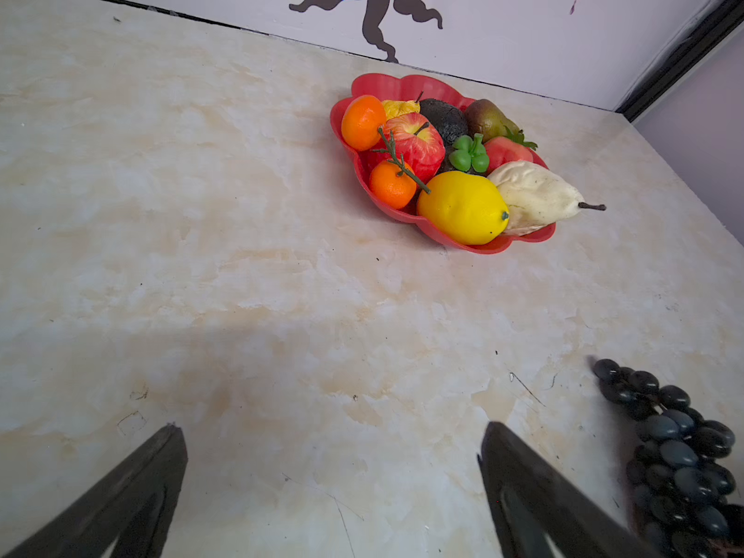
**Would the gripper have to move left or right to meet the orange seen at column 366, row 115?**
right

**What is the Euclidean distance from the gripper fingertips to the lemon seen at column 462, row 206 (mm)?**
roughly 223 mm

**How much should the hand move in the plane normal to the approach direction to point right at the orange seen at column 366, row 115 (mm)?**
33 mm right; 76 mm up

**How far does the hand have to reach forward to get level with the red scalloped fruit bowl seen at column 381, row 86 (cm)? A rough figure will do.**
roughly 36 cm

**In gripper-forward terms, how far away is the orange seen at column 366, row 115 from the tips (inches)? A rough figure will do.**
roughly 9 in

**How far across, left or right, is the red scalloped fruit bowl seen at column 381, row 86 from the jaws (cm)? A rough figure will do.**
6 cm right

